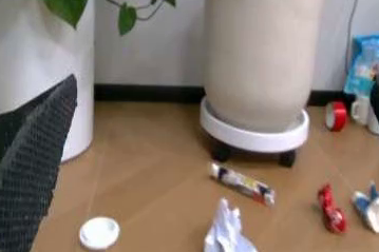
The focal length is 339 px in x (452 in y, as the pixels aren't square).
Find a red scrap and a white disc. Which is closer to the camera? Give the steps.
Red scrap: at (330, 210), depth ≈ 91.4 cm
White disc: at (99, 234), depth ≈ 82.3 cm
Compare the depths: 82.3 < 91.4
Closer: white disc
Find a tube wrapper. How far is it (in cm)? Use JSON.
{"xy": [242, 184], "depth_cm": 101.5}
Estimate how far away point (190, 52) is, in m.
1.588
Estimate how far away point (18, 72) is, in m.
1.002
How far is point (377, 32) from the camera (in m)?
1.616
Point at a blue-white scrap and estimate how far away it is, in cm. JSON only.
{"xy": [372, 208], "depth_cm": 91.1}
